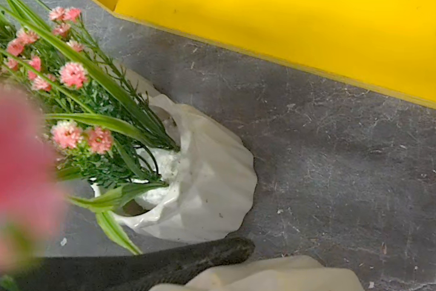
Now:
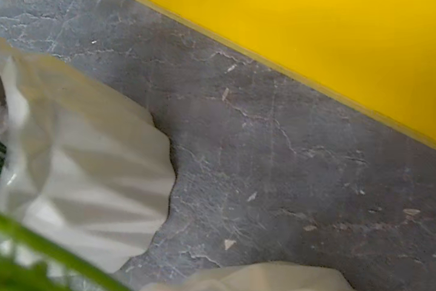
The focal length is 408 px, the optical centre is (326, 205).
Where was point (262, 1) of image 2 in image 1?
[207, 9]
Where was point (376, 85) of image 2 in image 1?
[266, 41]
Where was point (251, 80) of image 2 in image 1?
[205, 54]
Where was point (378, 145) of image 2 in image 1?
[272, 74]
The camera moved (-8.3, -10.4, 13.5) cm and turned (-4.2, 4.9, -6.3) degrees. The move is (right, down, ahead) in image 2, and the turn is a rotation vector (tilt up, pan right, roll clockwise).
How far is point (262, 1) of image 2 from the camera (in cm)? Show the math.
In image 1: (207, 9)
Lens distortion: small, but non-square pixels can throw off triangulation
Depth ≈ 20.2 cm
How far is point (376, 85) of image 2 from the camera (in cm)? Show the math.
In image 1: (266, 41)
Lens distortion: small, but non-square pixels can throw off triangulation
Depth ≈ 18.3 cm
